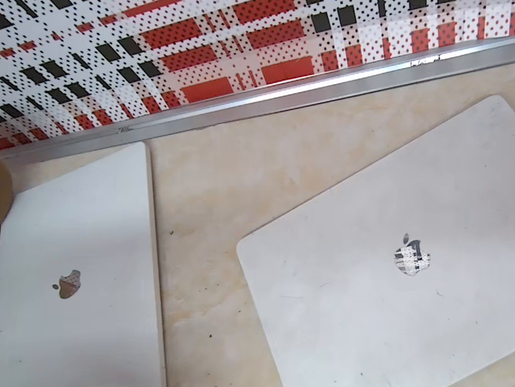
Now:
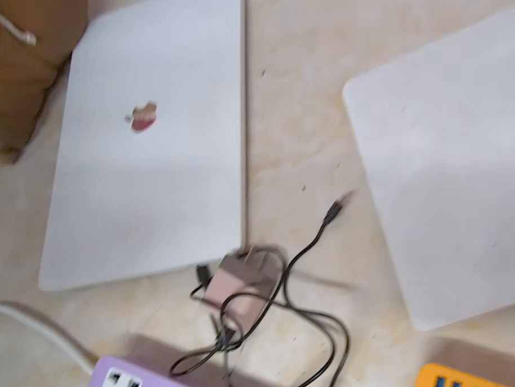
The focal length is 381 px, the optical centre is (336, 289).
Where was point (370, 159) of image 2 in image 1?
[262, 307]
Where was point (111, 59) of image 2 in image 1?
[37, 231]
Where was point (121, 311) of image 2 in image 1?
out of view
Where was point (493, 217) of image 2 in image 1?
[358, 350]
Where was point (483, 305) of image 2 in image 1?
out of view
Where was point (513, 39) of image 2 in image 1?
[361, 198]
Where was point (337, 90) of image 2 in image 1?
[233, 247]
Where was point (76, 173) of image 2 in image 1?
[10, 341]
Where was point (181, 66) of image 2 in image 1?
[100, 235]
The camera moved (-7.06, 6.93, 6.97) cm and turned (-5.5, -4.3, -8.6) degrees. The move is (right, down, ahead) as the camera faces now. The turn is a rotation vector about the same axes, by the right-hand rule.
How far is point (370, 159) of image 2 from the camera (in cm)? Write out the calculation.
Same point in image 1: (262, 307)
Lens distortion: small, but non-square pixels can throw off triangulation
Depth by eye ≈ 30.7 cm
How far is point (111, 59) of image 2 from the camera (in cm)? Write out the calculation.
Same point in image 1: (37, 231)
Lens distortion: small, but non-square pixels can throw off triangulation
Depth by eye ≈ 41.5 cm
